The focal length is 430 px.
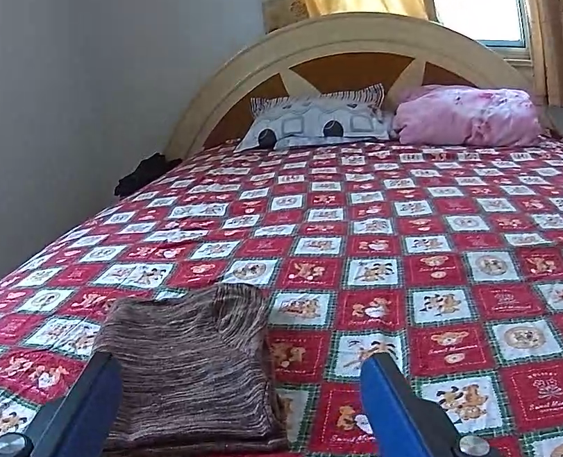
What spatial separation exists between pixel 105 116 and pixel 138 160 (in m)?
0.32

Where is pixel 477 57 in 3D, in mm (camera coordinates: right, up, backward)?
(894, 765, -1665)

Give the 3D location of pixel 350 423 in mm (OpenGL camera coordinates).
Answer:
(66, -175, -354)

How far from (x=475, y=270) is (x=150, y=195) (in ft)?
3.21

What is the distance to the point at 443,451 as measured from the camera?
81 mm

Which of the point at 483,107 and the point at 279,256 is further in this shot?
the point at 483,107

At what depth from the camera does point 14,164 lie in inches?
63.26

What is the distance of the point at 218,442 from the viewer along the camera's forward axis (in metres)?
0.34

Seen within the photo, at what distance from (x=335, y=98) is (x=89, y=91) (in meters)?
1.35

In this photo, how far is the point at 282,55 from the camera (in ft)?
6.11

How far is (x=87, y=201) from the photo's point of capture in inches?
83.04

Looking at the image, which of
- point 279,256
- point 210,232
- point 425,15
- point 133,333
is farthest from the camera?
point 425,15

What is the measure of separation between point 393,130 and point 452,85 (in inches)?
17.69

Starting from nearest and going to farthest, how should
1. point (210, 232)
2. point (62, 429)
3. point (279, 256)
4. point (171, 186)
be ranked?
1. point (62, 429)
2. point (279, 256)
3. point (210, 232)
4. point (171, 186)

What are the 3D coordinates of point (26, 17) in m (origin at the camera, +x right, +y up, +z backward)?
(-1.215, 1.059, -1.626)

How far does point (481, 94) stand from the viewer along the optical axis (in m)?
1.47

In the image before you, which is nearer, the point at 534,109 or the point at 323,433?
the point at 323,433

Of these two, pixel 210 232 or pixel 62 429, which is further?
pixel 210 232

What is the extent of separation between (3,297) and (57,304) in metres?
0.17

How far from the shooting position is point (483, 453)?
7.8 cm

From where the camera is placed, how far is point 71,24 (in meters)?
1.97

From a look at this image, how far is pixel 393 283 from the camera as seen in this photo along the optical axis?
592 mm

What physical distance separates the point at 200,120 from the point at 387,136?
0.94 meters
